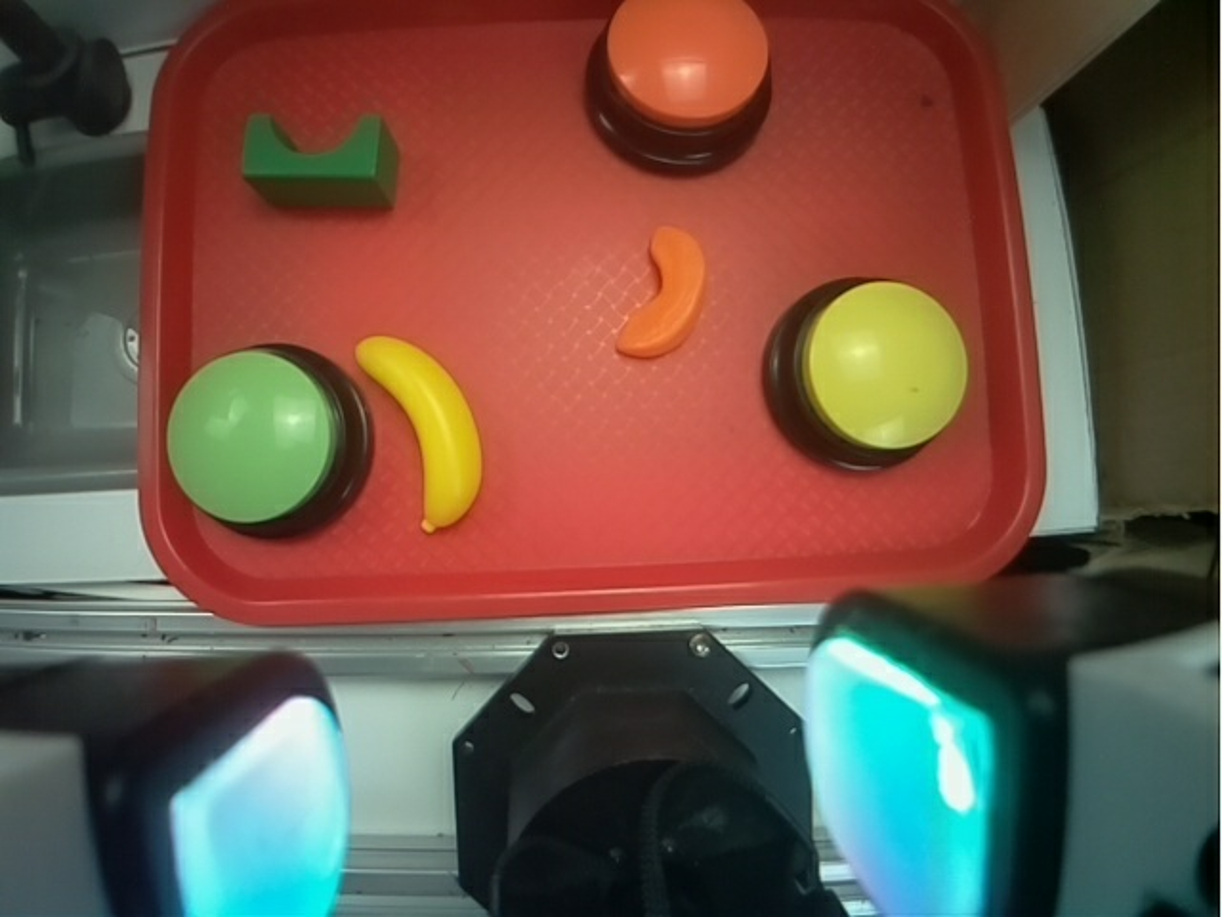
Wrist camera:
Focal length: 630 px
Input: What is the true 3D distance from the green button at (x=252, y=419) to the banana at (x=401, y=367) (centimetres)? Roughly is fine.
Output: Approximately 7 centimetres.
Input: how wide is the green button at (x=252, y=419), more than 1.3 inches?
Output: Yes.
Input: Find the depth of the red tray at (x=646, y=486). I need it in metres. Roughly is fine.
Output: Approximately 0.30 metres.
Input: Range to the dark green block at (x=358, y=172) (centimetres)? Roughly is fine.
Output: Approximately 27 centimetres.
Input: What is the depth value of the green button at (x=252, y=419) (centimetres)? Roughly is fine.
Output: Approximately 26 centimetres.
